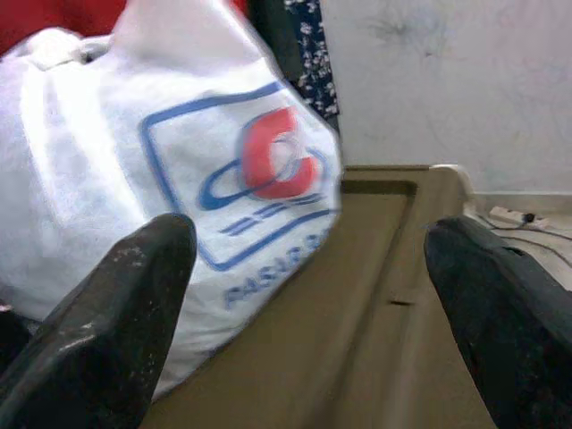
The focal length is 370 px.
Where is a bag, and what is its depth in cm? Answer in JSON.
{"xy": [172, 116], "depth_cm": 20.2}
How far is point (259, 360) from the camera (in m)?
0.231
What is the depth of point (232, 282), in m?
0.222
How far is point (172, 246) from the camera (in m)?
0.080
